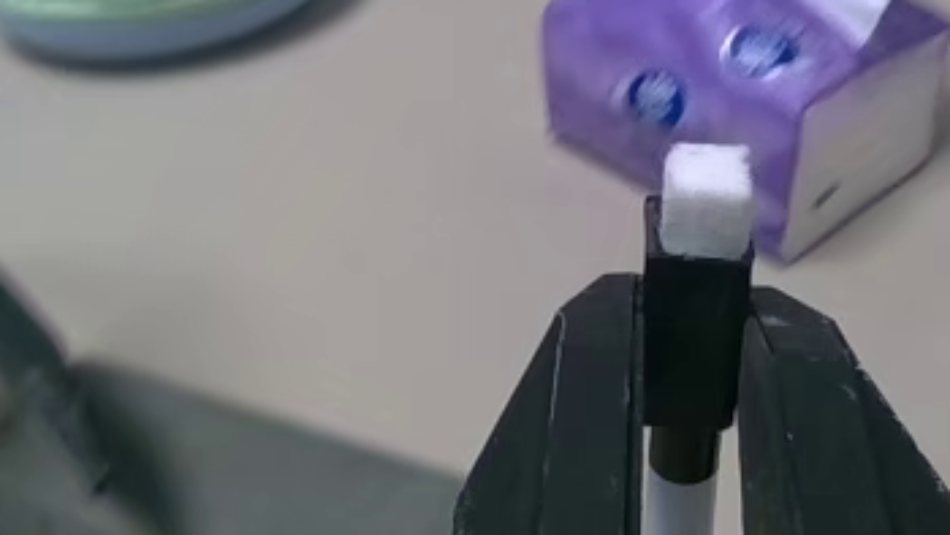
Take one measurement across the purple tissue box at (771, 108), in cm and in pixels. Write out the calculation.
Physical size ≈ 15.1 cm
Edge pixels: (544, 53), (929, 147)
Size in pixels = √((929 − 544)² + (147 − 53)²) = 396 px
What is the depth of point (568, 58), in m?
0.404
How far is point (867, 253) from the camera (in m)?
0.379
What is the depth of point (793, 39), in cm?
35.9
